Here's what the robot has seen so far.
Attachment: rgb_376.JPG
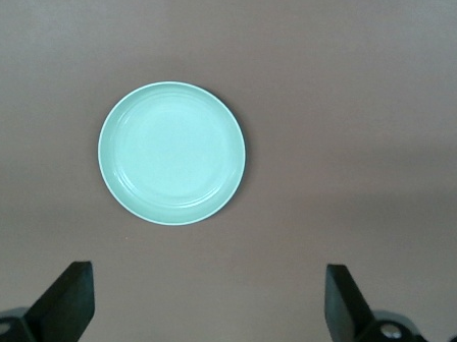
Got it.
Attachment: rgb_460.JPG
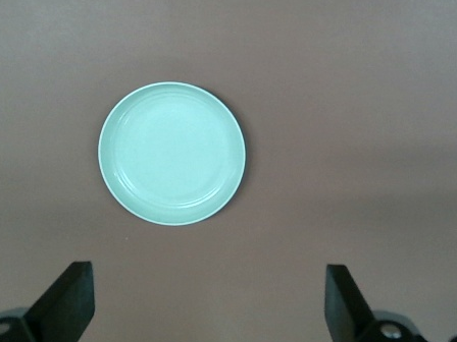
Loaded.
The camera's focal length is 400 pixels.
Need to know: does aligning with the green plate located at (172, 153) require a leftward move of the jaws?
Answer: yes
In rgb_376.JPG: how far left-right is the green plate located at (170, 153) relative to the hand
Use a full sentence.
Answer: With respect to the gripper tips, the lateral displacement of the green plate located at (170, 153) is 8.1 centimetres to the left.
